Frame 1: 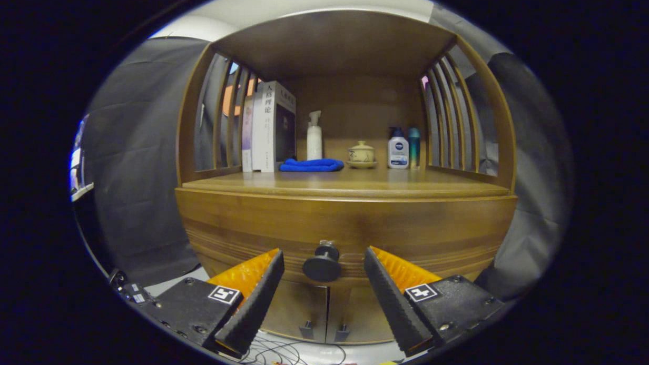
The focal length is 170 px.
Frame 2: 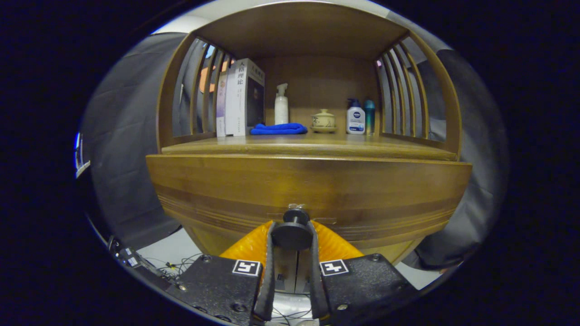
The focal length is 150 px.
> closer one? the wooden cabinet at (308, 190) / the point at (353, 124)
The wooden cabinet at (308, 190)
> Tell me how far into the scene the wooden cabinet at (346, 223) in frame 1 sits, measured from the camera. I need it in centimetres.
Roughly 17.7cm
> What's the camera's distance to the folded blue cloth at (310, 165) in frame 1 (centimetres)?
Roughly 38.8cm
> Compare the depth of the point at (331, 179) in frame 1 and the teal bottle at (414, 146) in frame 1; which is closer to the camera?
The point at (331, 179) in frame 1
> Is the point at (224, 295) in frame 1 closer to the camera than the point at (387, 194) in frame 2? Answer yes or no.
Yes
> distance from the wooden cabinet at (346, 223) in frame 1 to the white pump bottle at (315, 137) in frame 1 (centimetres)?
Roughly 36.5cm
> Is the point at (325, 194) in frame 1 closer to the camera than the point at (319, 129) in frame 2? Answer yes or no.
Yes
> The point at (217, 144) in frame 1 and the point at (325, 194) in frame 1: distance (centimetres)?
Roughly 30.6cm
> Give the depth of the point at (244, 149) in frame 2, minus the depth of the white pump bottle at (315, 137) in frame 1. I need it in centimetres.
-31.0cm
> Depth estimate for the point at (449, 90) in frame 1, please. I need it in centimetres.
Roughly 25.4cm
